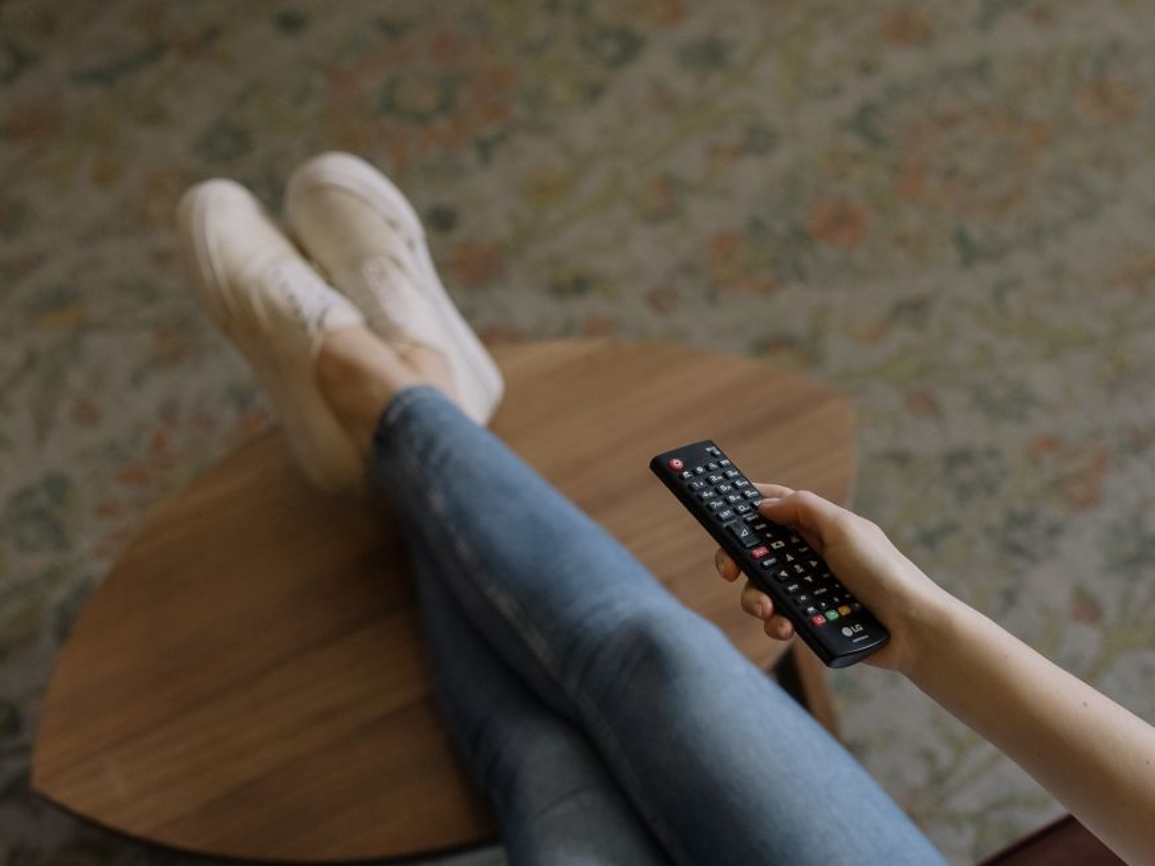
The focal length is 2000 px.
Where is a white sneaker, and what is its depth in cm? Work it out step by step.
Pixel: (271, 318)
Endpoints: (207, 181), (353, 488)
Apparent size = √((353 - 207)² + (488 - 181)²) = 340 px
Physical size ≈ 26.1 cm
Depth = focal length · physical size / apparent size = 2000 · 26.1 / 340 = 153.5 cm
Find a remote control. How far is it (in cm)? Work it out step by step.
Pixel: (769, 553)
Endpoints: (674, 450), (867, 654)
Apparent size = √((867 - 674)² + (654 - 450)²) = 281 px
Physical size ≈ 16.1 cm
Depth = focal length · physical size / apparent size = 2000 · 16.1 / 281 = 114.6 cm
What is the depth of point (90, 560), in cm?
180.1
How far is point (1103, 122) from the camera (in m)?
2.053
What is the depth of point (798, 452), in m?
1.461
